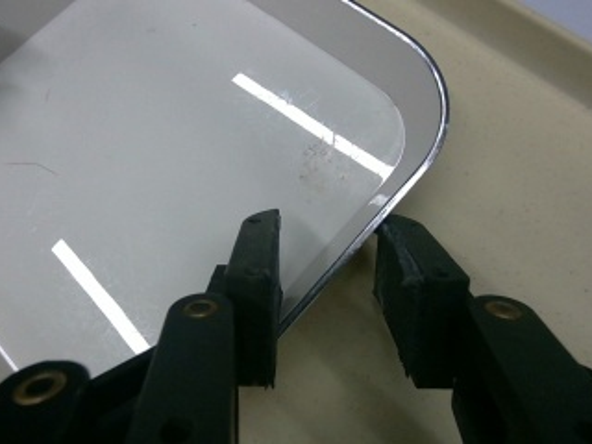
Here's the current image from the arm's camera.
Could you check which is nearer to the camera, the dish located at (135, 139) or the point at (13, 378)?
The point at (13, 378) is closest.
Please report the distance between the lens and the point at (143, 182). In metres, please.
Its depth is about 0.126 metres.
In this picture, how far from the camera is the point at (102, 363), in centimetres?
Roughly 11.1 centimetres.
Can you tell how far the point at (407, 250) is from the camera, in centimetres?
Maybe 7.9 centimetres.
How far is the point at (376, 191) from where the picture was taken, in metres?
That's 0.118 metres.
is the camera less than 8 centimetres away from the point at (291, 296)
no
